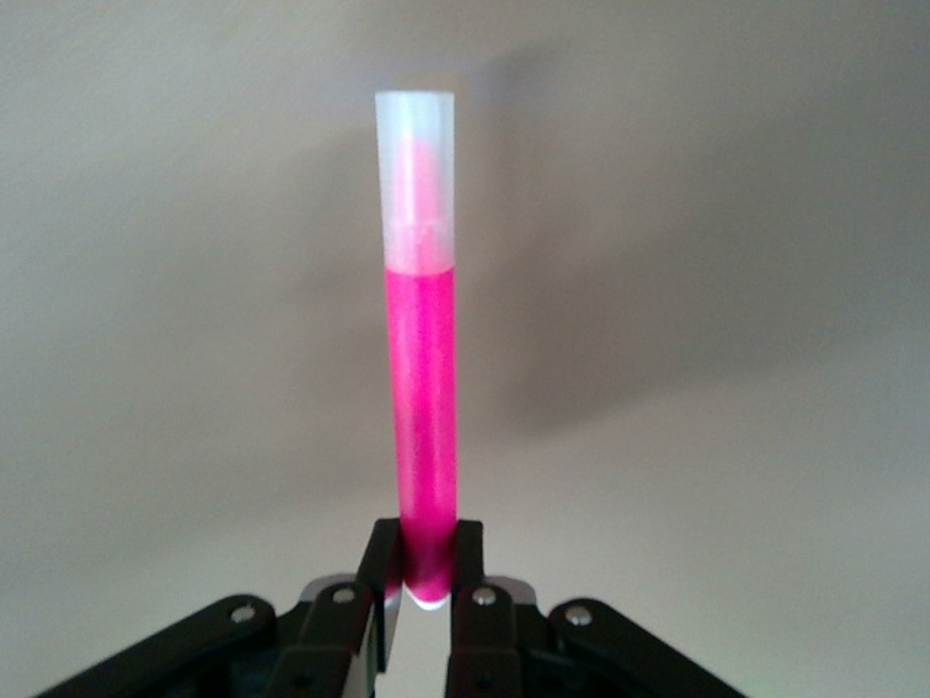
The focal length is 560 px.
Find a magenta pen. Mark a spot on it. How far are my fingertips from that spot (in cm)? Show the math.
Where the fingertips would meet: pixel (431, 556), depth ≈ 16.4 cm
Magenta pen: pixel (414, 119), depth ≈ 11.6 cm
Forward = object depth − fingertip depth = 11.6 − 16.4 = -4.8 cm
Right of the fingertips ≈ 0.0 cm
Down from the fingertips ≈ -10.8 cm
Distance = √(forward² + right² + down²) = √((-4.8)² + 0.0² + (-10.8)²) = 11.8 cm
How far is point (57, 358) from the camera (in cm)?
19.7
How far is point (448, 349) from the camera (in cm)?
13.3
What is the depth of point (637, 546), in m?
0.251
